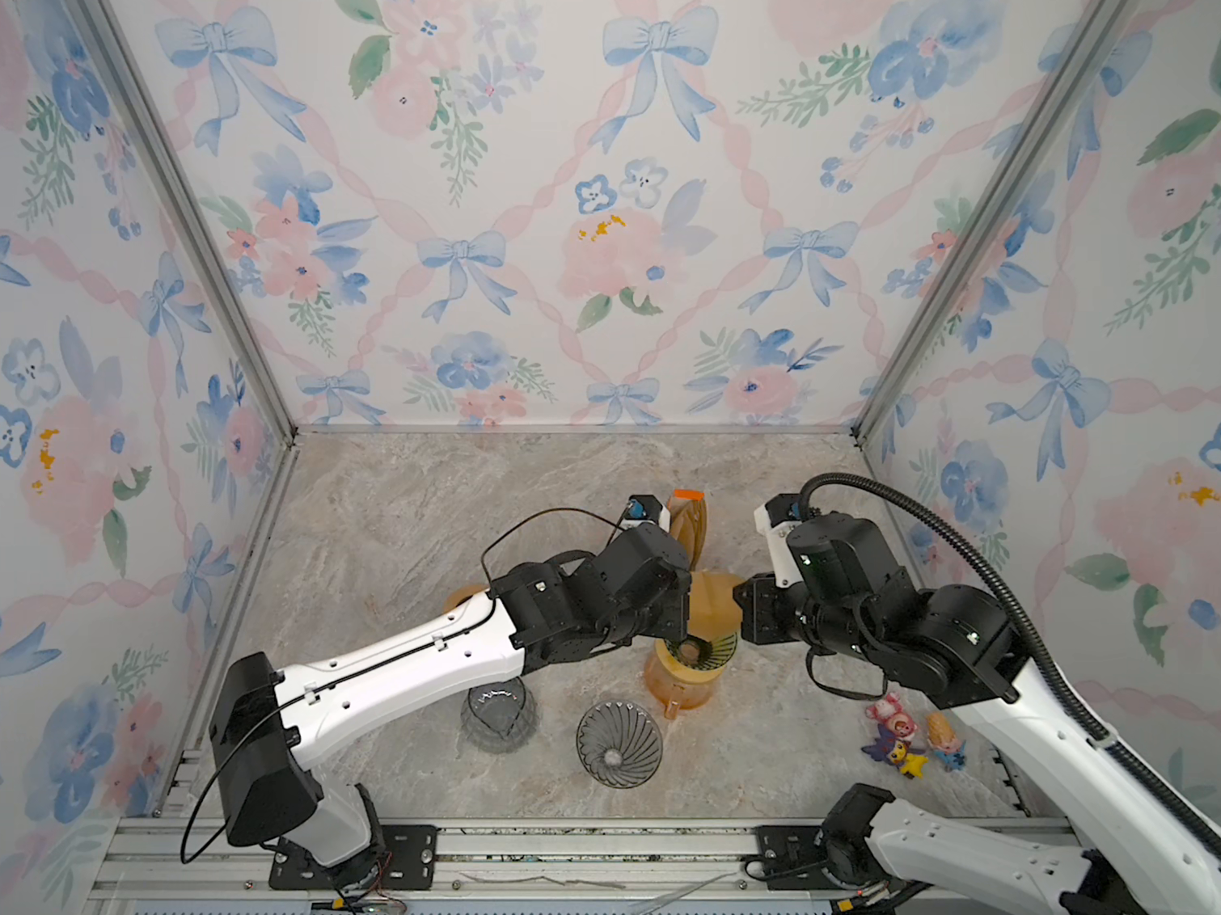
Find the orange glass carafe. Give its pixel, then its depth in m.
(676, 686), 0.834 m
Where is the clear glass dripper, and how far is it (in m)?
(622, 746), 0.823 m
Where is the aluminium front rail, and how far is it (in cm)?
(475, 883), 74.3 cm
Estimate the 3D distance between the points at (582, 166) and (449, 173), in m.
0.198
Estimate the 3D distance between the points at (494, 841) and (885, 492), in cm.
64.0
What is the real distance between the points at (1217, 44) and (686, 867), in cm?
108.1
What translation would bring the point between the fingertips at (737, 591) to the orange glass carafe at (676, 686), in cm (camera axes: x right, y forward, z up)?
-4.0, 13.4, -15.4
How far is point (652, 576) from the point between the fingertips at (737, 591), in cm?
22.9
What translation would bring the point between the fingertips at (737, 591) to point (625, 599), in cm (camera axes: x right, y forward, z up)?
-15.3, -17.0, 2.1
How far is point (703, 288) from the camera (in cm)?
105.3
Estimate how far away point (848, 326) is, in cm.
110.8
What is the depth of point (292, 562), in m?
1.041
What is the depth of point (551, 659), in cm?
49.5
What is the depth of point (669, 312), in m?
1.087
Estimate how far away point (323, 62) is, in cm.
80.0
